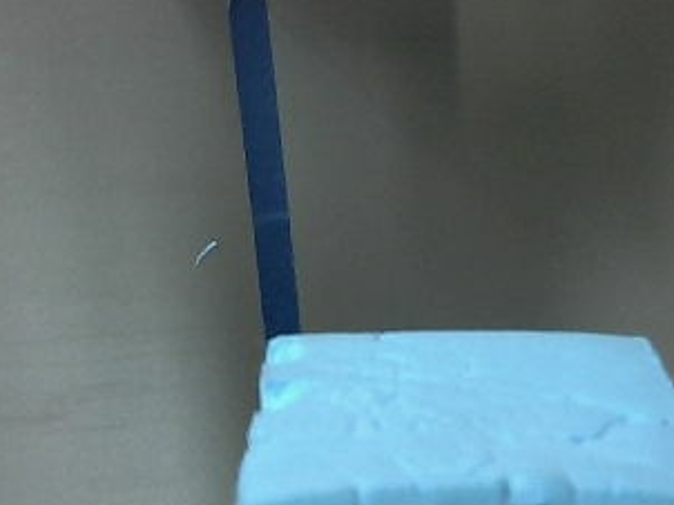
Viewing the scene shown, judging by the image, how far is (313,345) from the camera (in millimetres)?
162

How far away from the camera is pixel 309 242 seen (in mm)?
279

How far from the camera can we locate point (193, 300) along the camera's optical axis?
283mm

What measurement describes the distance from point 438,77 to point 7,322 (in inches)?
5.26

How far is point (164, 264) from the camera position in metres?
0.282

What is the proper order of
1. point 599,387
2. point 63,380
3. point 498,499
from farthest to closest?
1. point 63,380
2. point 599,387
3. point 498,499

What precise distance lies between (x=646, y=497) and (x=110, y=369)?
197 mm

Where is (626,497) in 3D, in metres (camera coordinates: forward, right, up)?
(0.117, 0.033, -0.028)

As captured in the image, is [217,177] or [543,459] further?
[217,177]

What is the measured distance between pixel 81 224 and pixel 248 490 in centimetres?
17.2

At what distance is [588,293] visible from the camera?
280 millimetres

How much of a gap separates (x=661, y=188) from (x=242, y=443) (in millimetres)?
134

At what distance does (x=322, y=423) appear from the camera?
0.441 feet

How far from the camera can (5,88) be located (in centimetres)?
27.3

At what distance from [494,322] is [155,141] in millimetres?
103

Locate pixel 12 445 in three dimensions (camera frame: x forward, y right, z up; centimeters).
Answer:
(29.3, -9.0, -5.3)

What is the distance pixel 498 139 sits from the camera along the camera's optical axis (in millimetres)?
272

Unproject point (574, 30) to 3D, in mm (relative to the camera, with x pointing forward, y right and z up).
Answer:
(266, 62, 58)

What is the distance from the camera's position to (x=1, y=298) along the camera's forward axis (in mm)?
285

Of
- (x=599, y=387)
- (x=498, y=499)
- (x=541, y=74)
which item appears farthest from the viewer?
(x=541, y=74)

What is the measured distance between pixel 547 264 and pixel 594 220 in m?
0.017

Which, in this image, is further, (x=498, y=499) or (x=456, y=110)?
(x=456, y=110)

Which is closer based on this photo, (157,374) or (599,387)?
(599,387)
